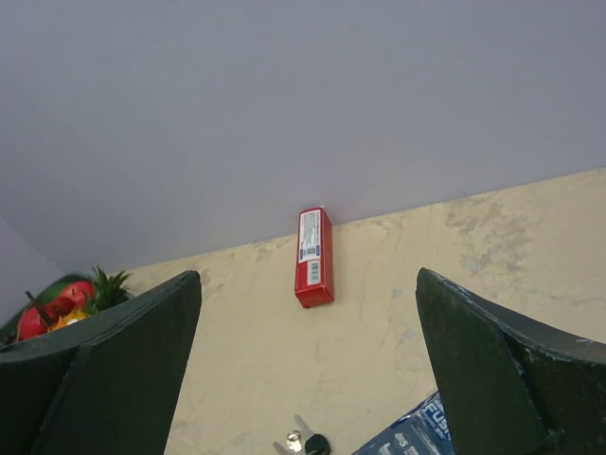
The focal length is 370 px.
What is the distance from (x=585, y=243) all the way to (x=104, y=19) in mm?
706

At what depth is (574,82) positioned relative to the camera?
0.482 meters

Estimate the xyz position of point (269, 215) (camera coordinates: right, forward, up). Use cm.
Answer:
(-7.7, 70.0, 3.3)

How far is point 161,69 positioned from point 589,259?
63.0 cm

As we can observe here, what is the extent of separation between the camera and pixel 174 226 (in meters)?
0.751

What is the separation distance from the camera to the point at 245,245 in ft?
2.453

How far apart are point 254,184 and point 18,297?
603mm

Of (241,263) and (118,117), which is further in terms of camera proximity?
(241,263)

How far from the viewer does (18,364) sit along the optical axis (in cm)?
5.7

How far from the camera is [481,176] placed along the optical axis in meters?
0.589

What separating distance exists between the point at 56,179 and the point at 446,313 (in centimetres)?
80.9

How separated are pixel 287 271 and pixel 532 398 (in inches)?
22.87

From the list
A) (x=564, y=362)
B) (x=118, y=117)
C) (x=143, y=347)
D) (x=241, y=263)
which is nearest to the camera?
(x=564, y=362)

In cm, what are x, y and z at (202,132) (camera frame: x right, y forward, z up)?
(-17.6, 60.2, 16.4)

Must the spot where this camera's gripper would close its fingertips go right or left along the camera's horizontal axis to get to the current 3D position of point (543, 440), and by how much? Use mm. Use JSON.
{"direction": "right", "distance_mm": 46}

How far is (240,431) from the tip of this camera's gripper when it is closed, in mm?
390

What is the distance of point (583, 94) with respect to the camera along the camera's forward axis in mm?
489

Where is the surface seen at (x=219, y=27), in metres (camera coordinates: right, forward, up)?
(-0.122, 0.493, 0.275)

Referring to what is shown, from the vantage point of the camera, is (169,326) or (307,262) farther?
(307,262)

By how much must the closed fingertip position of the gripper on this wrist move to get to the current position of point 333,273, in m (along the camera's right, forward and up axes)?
(0.039, 0.449, -0.046)

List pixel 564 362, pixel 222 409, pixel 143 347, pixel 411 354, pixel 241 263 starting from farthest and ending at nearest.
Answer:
pixel 241 263 > pixel 222 409 > pixel 411 354 > pixel 143 347 > pixel 564 362

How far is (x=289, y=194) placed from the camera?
26.07 inches

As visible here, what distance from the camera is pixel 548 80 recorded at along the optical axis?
483 mm

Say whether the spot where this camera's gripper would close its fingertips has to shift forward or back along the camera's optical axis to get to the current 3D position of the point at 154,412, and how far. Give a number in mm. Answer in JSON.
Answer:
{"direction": "back", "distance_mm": 44}

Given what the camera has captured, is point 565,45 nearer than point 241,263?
Yes

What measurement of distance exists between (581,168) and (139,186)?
0.743 m

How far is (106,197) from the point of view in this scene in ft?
2.381
